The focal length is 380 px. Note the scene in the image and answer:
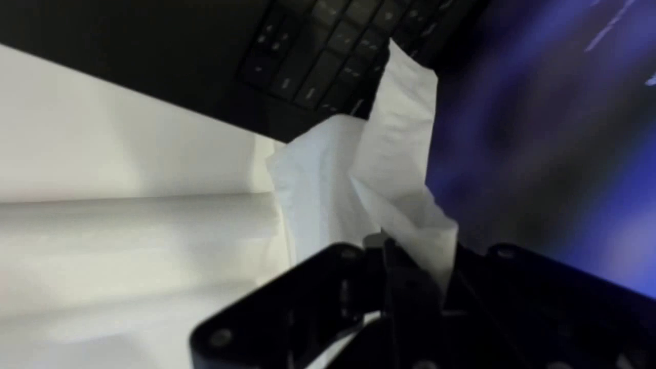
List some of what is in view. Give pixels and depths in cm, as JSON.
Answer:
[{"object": "creased white tissue-like napkin", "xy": [396, 149], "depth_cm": 15.6}]

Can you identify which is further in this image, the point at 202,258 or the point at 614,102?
the point at 202,258

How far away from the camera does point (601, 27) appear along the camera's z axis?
200mm

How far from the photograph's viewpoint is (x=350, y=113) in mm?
260

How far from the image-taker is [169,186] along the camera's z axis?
0.26 m

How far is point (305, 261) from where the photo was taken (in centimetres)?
11.6

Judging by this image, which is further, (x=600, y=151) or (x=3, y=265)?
(x=3, y=265)

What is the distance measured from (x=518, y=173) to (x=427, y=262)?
5.32 inches

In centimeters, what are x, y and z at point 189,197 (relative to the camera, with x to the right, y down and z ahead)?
(-10.1, 0.8, 26.8)

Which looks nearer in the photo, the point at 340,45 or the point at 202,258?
the point at 340,45

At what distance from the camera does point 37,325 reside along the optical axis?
10.56 inches

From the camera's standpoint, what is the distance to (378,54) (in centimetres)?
23.8

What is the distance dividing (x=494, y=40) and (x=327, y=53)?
0.356 ft

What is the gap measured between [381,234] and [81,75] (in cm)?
17.4

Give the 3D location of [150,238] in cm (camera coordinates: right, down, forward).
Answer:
(-12.1, 3.6, 25.3)

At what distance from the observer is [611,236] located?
0.616 feet

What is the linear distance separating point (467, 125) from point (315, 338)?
187 mm

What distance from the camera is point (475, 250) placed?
0.24 m
